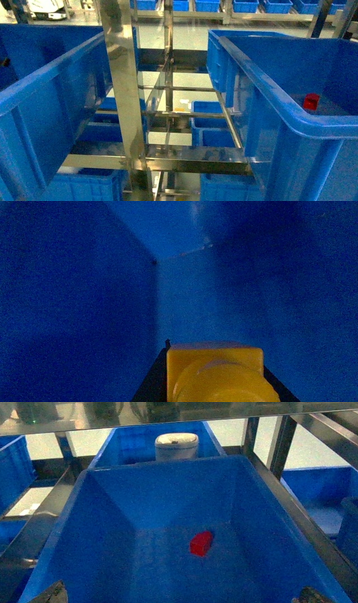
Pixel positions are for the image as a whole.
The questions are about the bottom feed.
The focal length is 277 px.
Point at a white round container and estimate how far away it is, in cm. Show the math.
Location: (177, 446)
Endpoints: (155, 447), (198, 447)
Apparent size = 198 - 155 = 43 px
Real size ~ 12.9 cm
Depth = focal length * real size / apparent size = 277 * 12.9 / 43 = 83.1 cm
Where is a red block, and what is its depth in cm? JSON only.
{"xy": [201, 544], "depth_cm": 58.2}
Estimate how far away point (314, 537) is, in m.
0.581
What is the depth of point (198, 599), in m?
0.506
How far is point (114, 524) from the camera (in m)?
0.674
